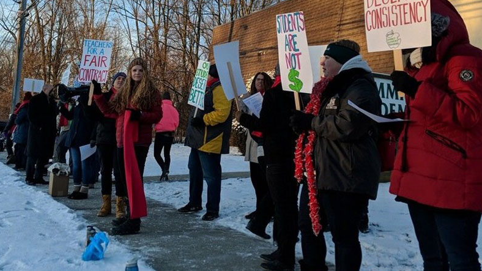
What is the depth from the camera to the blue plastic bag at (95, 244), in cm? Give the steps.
Opposite edges: (101, 231), (91, 261)
Real size parallel to the image plane ≈ 26.5 cm
Size in the image = √((101 − 91)² + (261 − 231)²) = 32 px
Focal length ≈ 460 px
Depth = focal length × real size ÷ size in the image = 460 × 26.5 ÷ 32 = 380.9 cm
